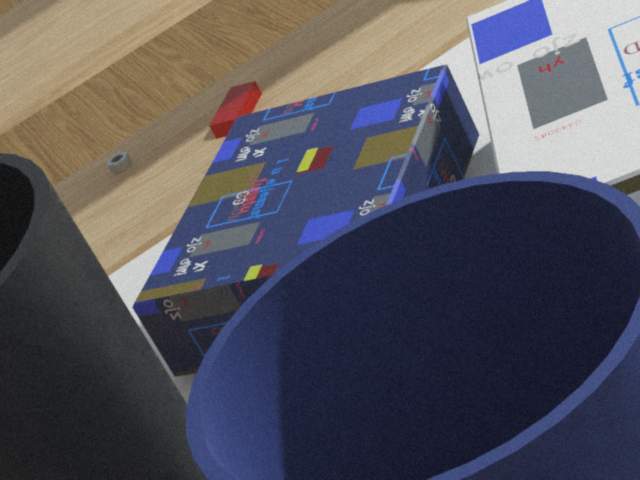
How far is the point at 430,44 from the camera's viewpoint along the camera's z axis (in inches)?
59.87

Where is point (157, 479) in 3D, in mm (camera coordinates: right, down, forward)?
(-31, 45, 323)

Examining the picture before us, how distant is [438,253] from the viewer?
1.109 feet

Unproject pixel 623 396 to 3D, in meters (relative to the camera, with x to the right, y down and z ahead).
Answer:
(0.047, 0.024, 0.266)

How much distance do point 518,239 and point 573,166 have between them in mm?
67

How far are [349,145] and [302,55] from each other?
1157 millimetres

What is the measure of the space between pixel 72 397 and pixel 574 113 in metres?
0.161

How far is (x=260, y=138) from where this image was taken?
50.3 centimetres

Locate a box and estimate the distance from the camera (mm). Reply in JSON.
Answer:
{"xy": [297, 196], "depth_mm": 464}

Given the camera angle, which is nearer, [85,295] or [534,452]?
[534,452]

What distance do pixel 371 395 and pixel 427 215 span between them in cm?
4.1

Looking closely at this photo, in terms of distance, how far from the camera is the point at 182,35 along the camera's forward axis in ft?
9.192

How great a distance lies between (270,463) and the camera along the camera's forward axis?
32.7 centimetres

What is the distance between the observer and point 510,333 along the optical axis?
1.139 feet

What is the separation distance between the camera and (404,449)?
0.356 metres

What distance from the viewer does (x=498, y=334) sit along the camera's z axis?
34.8 centimetres

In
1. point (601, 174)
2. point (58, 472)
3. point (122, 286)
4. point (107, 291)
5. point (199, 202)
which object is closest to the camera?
point (58, 472)

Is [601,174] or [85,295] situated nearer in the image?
[85,295]
